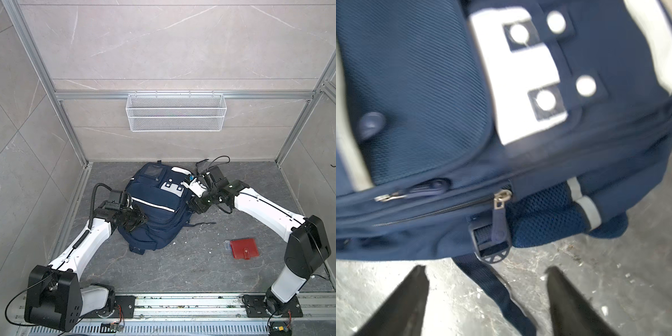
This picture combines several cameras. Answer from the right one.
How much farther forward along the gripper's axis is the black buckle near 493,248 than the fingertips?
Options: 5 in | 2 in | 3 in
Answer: 2 in
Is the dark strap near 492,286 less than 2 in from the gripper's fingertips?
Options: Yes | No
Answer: No
